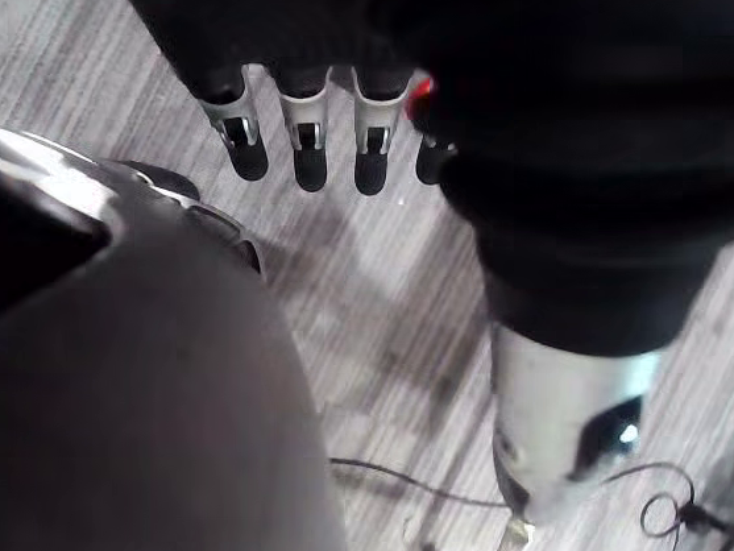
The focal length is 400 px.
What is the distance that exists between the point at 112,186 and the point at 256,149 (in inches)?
3.26

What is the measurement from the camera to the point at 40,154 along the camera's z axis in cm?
17.1

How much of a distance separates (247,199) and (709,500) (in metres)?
1.02

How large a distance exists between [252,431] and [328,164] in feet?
1.48

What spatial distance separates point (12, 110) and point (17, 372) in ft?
1.84

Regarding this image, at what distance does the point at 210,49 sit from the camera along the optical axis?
0.277 feet

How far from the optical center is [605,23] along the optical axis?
0.05 metres

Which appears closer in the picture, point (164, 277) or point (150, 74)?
point (164, 277)

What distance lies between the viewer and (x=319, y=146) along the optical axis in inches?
6.56

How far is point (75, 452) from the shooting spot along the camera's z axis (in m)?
0.08

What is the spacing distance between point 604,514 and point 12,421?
92.9cm

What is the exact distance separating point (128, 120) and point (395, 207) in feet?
1.17

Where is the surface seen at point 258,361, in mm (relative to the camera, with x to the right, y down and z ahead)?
(-44, 35, 160)

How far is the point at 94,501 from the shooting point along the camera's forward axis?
0.08m

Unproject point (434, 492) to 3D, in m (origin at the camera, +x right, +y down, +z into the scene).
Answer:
(0.109, 0.354, 0.652)

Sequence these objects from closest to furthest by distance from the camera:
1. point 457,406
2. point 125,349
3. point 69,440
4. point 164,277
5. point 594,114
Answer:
point 594,114 → point 69,440 → point 125,349 → point 164,277 → point 457,406

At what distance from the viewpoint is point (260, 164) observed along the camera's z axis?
0.16 meters

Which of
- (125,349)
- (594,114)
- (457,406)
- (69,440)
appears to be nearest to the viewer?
(594,114)

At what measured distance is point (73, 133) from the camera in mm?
481

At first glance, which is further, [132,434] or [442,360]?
[442,360]

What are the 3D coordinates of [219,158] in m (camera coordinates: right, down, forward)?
(-0.192, -0.151, 0.514)

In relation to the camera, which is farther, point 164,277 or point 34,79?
point 34,79

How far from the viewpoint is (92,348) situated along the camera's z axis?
0.10 metres
